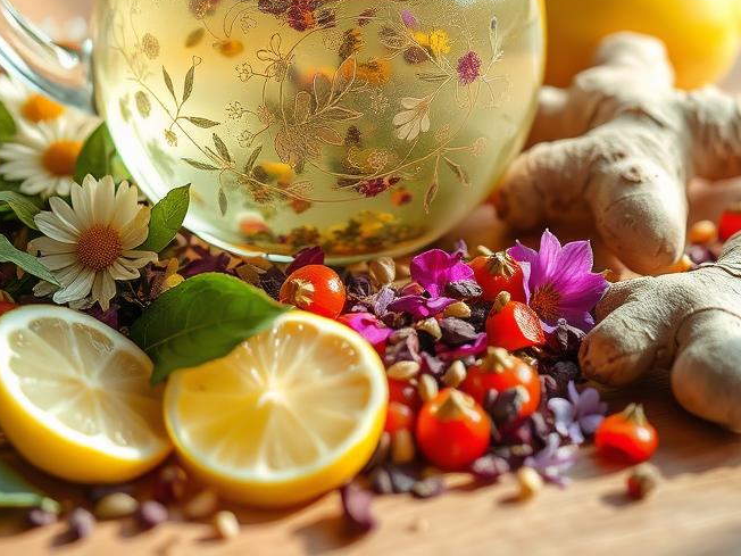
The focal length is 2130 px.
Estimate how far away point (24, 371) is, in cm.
52.0
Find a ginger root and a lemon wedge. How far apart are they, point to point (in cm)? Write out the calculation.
Ginger root: at (647, 151), depth ~ 61.3 cm
Lemon wedge: at (281, 412), depth ~ 51.3 cm
Offset in the image plane ~ 11.8 cm
Depth offset = 61.3 - 51.3 = 10.0 cm
Distance = sqrt(offset in the image plane**2 + depth offset**2) = sqrt(11.8**2 + 10.0**2) = 15.5 cm
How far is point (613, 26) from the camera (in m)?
0.70
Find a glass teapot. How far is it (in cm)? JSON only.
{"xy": [292, 13], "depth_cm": 55.5}
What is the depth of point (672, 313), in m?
0.54
